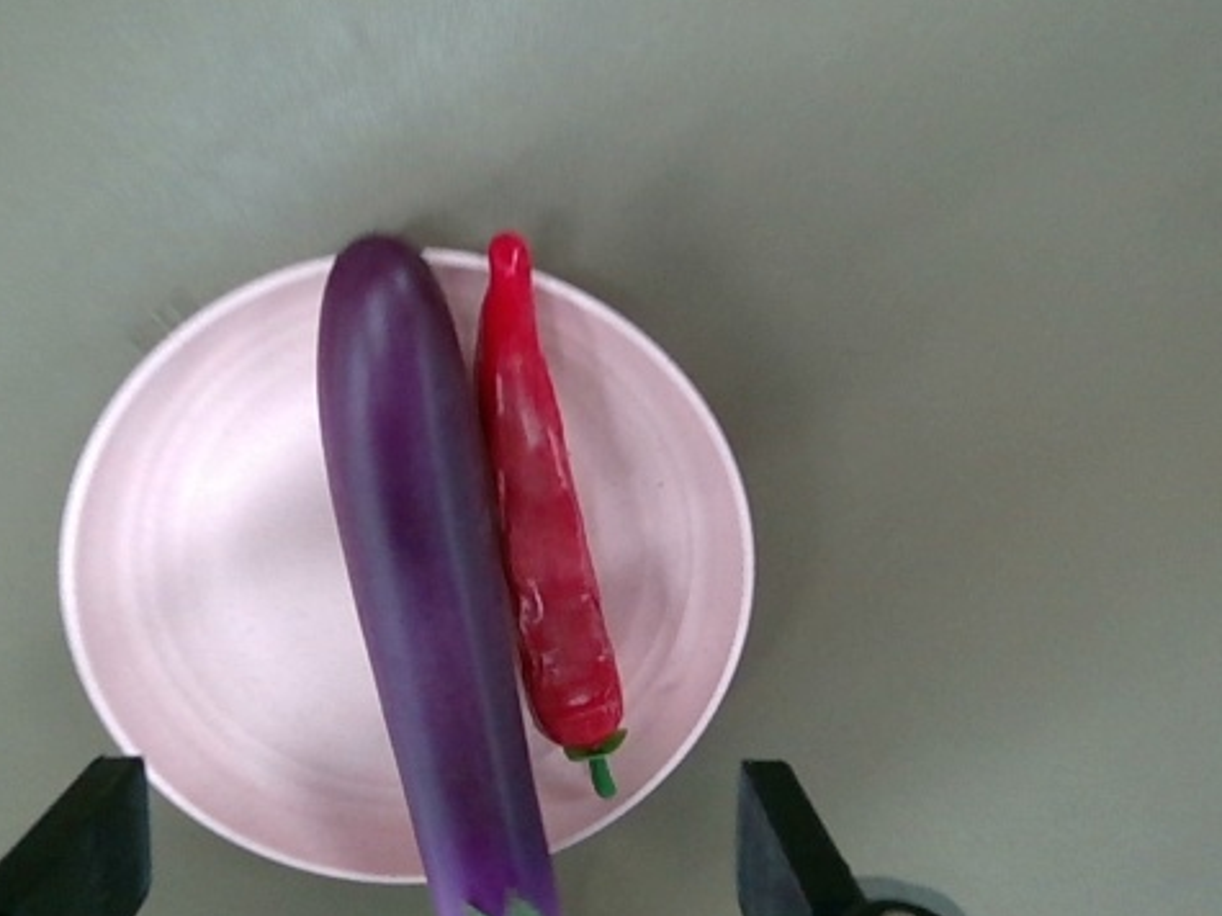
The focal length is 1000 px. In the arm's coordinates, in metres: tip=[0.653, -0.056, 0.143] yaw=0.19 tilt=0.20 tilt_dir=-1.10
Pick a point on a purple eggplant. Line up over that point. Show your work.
Purple eggplant: at (412, 495)
Where the gripper would land: (447, 544)
Offset right in the image ~ -0.008 m
Offset up in the image ~ 0.015 m
Image right, in the arm's axes = (cos(yaw), sin(yaw)) = (cos(0.19), sin(0.19)) = (0.982, 0.189)
Image up, in the arm's axes = (-sin(yaw), cos(yaw)) = (-0.189, 0.982)
Move = offset right * image right + offset up * image up = -0.008 * (0.982, 0.189) + 0.015 * (-0.189, 0.982) = (-0.011, 0.013) m
New position = tip + move = (0.653, -0.056) + (-0.011, 0.013) = (0.642, -0.043) m
Distance to move = sqrt((-0.011)**2 + 0.013**2) = 0.017 m
Lined up already (within 0.02 m)? 0.017 < 0.02, so yes
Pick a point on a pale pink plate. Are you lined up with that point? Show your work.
Pale pink plate: at (207, 605)
Where the gripper would land: (447, 544)
Offset right in the image ~ -0.075 m
Offset up in the image ~ -0.037 m
Image right, in the arm's axes = (cos(yaw), sin(yaw)) = (cos(0.19), sin(0.19)) = (0.982, 0.189)
Image up, in the arm's axes = (-sin(yaw), cos(yaw)) = (-0.189, 0.982)
Move = offset right * image right + offset up * image up = -0.075 * (0.982, 0.189) + (-0.037) * (-0.189, 0.982) = (-0.067, -0.051) m
New position = tip + move = (0.653, -0.056) + (-0.067, -0.051) = (0.586, -0.107) m
Distance to move = sqrt((-0.067)**2 + (-0.051)**2) = 0.084 m
Lined up (within 0.02 m)? 0.084 >= 0.02, so no
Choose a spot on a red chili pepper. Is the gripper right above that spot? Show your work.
Red chili pepper: at (567, 657)
Where the gripper would land: (447, 544)
Offset right in the image ~ 0.032 m
Offset up in the image ~ -0.044 m
Image right, in the arm's axes = (cos(yaw), sin(yaw)) = (cos(0.19), sin(0.19)) = (0.982, 0.189)
Image up, in the arm's axes = (-sin(yaw), cos(yaw)) = (-0.189, 0.982)
Move = offset right * image right + offset up * image up = 0.032 * (0.982, 0.189) + (-0.044) * (-0.189, 0.982) = (0.040, -0.037) m
New position = tip + move = (0.653, -0.056) + (0.040, -0.037) = (0.693, -0.093) m
Distance to move = sqrt(0.040**2 + (-0.037)**2) = 0.054 m
Lined up (within 0.02 m)? 0.054 >= 0.02, so no
